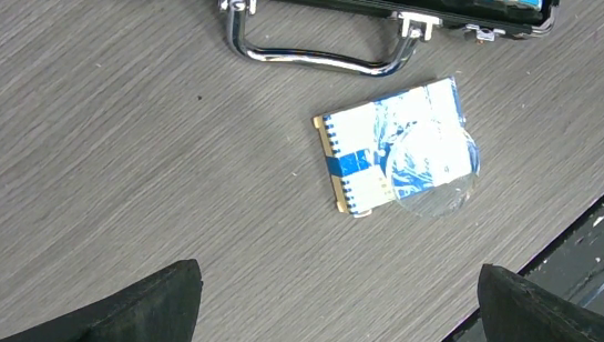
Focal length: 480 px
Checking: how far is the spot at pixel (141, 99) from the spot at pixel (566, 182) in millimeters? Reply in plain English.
roughly 313 mm
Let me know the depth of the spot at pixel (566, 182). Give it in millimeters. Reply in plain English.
About 361 mm from the camera.
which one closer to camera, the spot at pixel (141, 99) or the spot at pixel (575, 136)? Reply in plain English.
Closer: the spot at pixel (141, 99)
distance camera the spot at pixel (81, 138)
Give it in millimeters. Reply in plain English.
It's about 287 mm away.
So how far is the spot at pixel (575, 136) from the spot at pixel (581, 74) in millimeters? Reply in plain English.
Approximately 46 mm.
